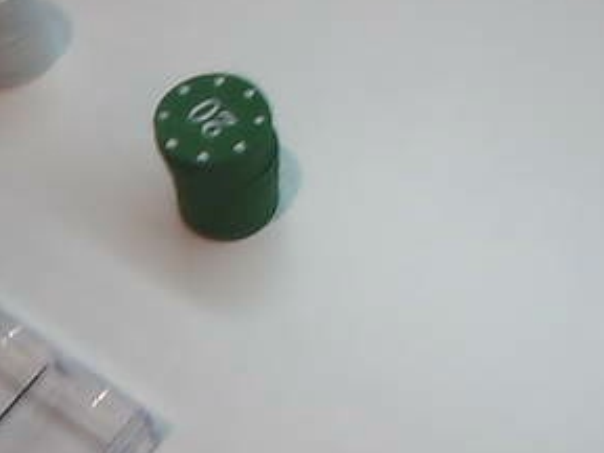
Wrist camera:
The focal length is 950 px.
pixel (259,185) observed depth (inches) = 13
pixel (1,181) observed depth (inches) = 15
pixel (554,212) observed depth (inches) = 14
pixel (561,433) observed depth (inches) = 12
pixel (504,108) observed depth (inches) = 15
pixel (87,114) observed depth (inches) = 16
